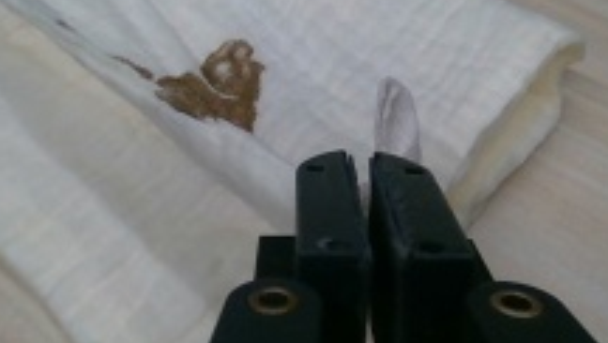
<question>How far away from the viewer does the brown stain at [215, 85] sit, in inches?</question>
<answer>The brown stain at [215, 85] appears at a camera distance of 7.3 inches.</answer>
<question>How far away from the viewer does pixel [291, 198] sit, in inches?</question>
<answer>Pixel [291, 198] appears at a camera distance of 6.1 inches.</answer>
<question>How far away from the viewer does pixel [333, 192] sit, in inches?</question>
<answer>Pixel [333, 192] appears at a camera distance of 3.6 inches.</answer>
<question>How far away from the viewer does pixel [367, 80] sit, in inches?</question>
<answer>Pixel [367, 80] appears at a camera distance of 7.0 inches.</answer>
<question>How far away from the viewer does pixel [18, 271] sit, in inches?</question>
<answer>Pixel [18, 271] appears at a camera distance of 6.2 inches.</answer>
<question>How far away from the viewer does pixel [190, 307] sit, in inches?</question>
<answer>Pixel [190, 307] appears at a camera distance of 5.9 inches.</answer>
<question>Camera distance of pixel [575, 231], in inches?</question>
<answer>Pixel [575, 231] is at a depth of 6.2 inches.</answer>
